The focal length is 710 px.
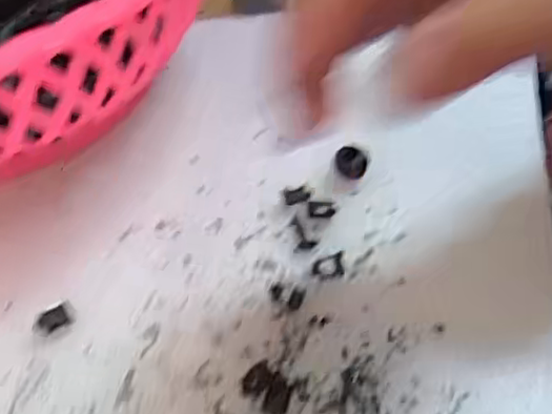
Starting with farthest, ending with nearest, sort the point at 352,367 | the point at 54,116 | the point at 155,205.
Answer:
the point at 155,205 > the point at 54,116 > the point at 352,367

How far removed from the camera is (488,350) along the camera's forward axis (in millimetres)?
288

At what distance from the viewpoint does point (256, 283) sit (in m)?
0.32

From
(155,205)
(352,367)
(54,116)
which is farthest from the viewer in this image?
(155,205)

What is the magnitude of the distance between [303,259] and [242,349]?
0.05 metres

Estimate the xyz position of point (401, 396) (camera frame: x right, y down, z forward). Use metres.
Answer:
(0.049, 0.074, 0.279)

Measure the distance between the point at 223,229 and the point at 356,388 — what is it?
0.342 feet

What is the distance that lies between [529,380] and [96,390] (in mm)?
172

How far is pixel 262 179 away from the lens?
14.31 inches

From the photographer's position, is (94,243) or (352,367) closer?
(352,367)

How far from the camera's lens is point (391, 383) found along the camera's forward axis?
283 mm

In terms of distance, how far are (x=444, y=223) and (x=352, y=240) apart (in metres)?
0.04

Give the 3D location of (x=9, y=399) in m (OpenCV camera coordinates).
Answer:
(-0.106, 0.077, 0.303)

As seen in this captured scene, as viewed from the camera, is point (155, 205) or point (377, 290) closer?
point (377, 290)

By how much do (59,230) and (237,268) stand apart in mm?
90

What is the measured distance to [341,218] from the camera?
1.100 ft

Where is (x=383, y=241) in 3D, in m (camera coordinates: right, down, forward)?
(0.050, 0.016, 0.329)

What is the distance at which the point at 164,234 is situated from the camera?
0.35 m

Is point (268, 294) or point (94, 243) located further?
point (94, 243)

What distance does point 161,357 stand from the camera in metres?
0.31

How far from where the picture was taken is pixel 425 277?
0.31 meters

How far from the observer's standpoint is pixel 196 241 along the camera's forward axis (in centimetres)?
34.4

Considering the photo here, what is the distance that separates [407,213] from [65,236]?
16.3cm
